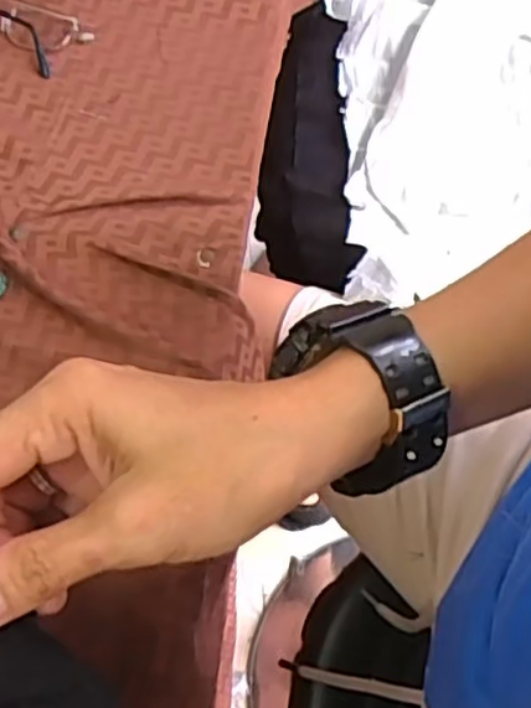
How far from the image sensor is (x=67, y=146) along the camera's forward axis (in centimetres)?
50.0

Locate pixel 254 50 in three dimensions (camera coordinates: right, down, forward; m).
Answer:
(-0.007, -0.214, 0.530)

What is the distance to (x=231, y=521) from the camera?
238 mm

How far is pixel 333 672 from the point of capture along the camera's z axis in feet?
1.755

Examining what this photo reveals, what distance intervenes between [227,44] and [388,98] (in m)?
0.201

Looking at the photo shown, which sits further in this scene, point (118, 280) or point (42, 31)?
point (42, 31)

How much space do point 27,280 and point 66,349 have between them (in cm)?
5.0

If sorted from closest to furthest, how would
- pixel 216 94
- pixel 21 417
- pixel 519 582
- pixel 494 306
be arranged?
pixel 21 417 → pixel 494 306 → pixel 519 582 → pixel 216 94

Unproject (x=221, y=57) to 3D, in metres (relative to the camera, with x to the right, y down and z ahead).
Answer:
(-0.031, -0.208, 0.529)

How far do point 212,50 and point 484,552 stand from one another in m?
0.370

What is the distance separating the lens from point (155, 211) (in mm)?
479

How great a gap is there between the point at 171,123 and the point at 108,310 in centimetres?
14.3

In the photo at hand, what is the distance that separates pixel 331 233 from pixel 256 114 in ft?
0.469

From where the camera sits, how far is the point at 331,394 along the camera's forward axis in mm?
257

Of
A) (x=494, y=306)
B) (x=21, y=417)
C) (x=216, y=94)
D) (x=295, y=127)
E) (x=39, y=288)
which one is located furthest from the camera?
(x=295, y=127)

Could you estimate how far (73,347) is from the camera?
44.8cm

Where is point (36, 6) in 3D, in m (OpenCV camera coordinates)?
(-0.165, -0.251, 0.535)

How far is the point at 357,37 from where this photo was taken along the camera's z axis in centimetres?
68.9

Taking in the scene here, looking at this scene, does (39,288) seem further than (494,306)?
Yes

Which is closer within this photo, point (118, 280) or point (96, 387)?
point (96, 387)

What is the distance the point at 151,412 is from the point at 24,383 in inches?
9.00

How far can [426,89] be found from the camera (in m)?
0.654

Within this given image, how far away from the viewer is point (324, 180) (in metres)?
0.654
